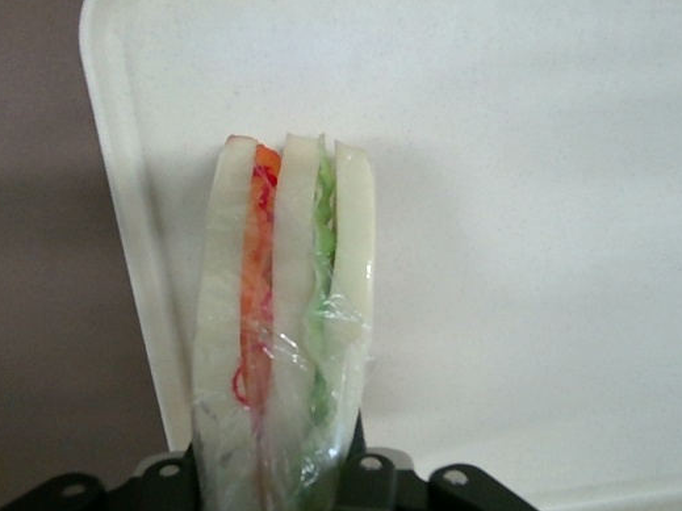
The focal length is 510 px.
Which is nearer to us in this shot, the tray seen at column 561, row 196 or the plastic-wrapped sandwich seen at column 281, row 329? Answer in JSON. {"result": "plastic-wrapped sandwich"}
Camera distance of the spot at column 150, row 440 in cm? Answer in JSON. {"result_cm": 22.4}
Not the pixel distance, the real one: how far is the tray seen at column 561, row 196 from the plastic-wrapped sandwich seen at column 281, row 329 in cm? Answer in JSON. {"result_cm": 13.9}
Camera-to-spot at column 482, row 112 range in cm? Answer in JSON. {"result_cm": 19.4}
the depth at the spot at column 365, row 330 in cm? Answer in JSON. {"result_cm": 12.8}
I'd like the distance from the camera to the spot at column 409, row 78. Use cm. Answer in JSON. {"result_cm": 18.8}
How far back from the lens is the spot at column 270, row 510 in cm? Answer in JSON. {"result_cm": 11.0}
